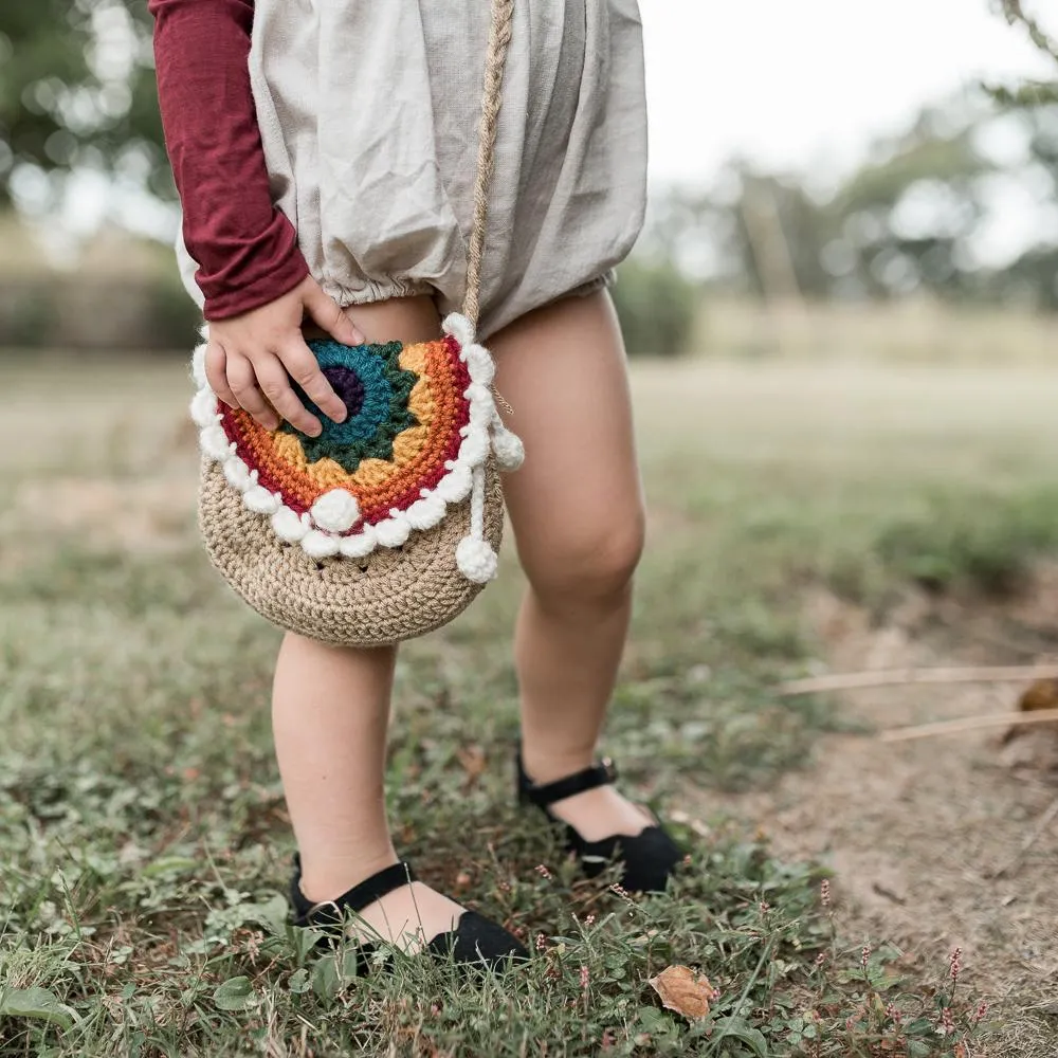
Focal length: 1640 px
Q: is the black suede shoe at 372,889 thinner than 4 centimetres across
(yes/no)
A: No
Q: What's the end-to-end length of the maroon sleeve cuff at 263,281? I need it in centimeters. Spell it out.
A: Six centimetres
Q: The rainbow crochet flap at 372,448 — how long is it? I need it in centimeters. Spell it out.
A: Seventeen centimetres
Q: What is the maximum extent of the black suede shoe at 372,889? I need it in centimeters. Spell it out.
A: Fifteen centimetres
Q: Estimate the distance between the camera and the rainbow crochet flap at 372,448. I need it in centimeters. Spell it out.
A: Ninety-four centimetres
